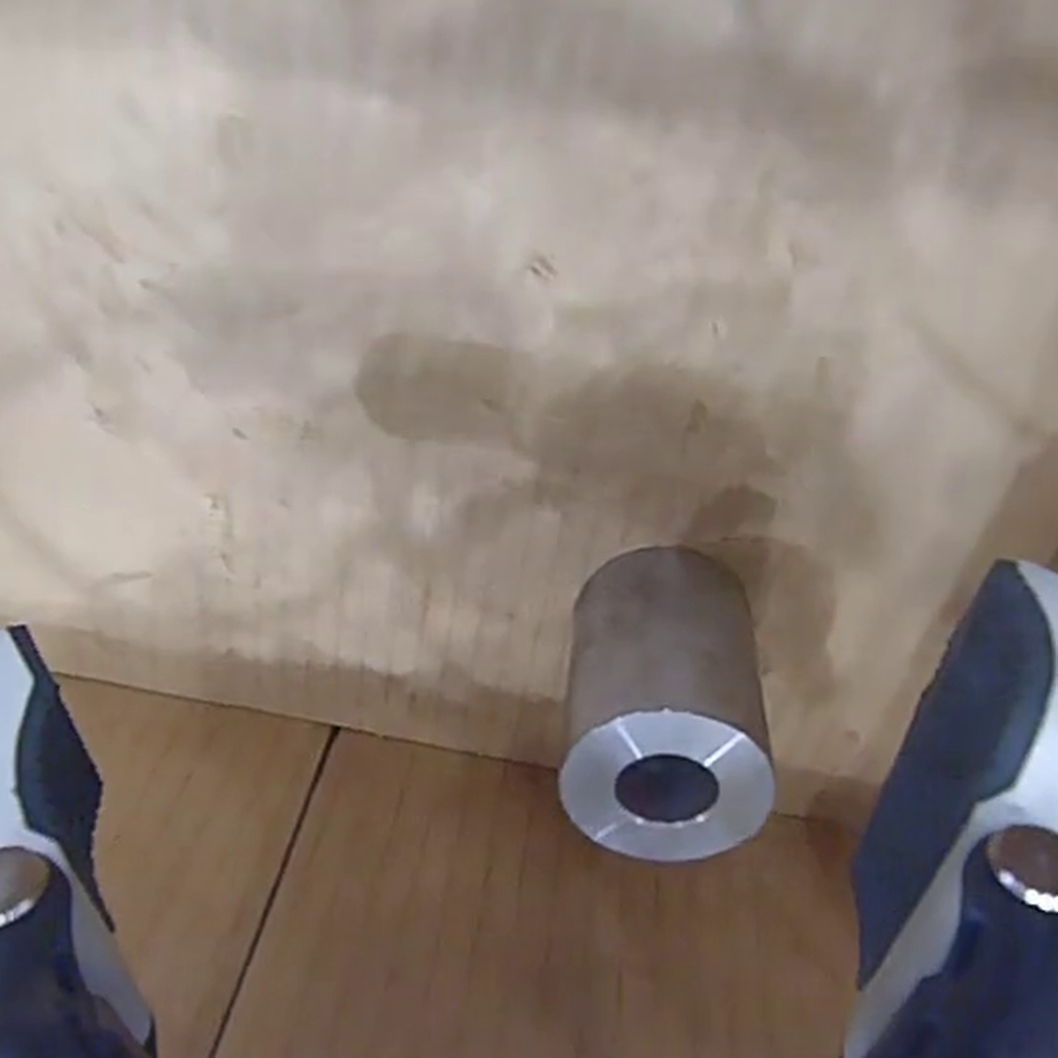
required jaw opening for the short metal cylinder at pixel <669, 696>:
3.7 centimetres
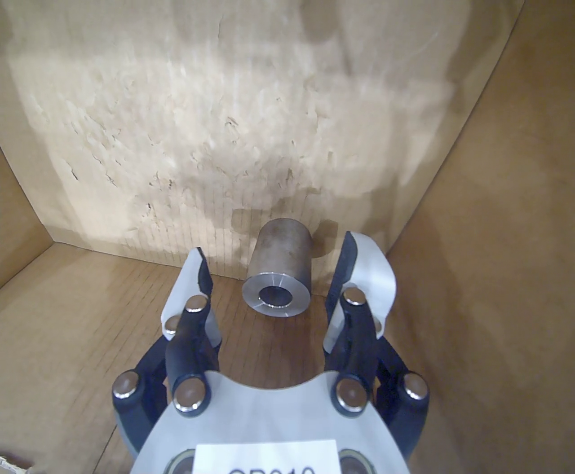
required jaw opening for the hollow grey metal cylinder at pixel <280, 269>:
3.7 centimetres
